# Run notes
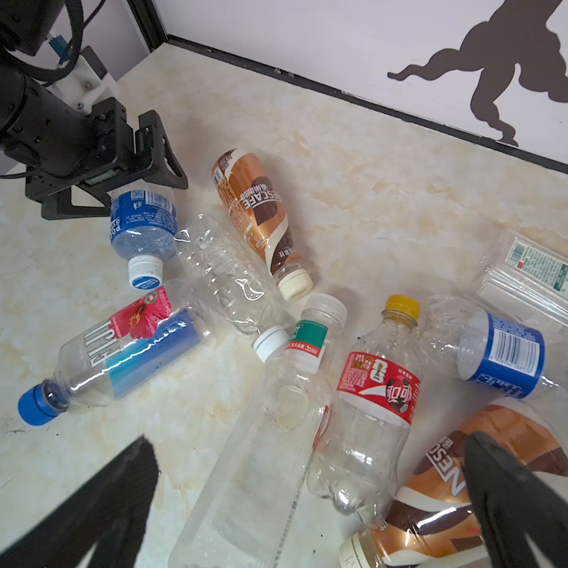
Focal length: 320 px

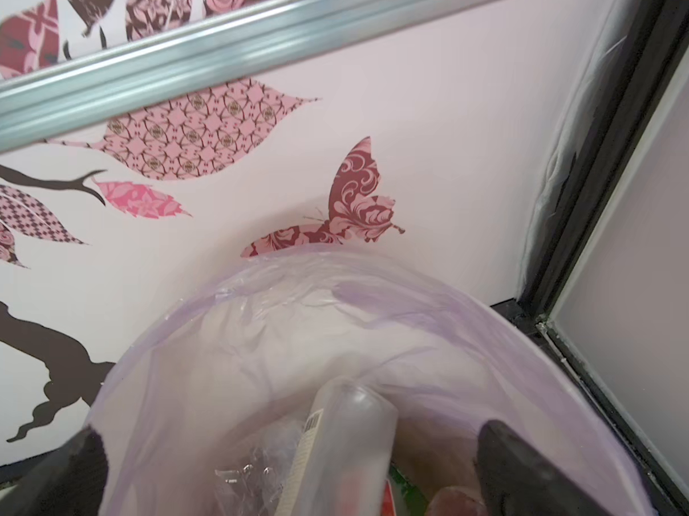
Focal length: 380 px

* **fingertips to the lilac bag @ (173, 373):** 185 mm
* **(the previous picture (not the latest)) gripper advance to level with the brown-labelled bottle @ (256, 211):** 250 mm
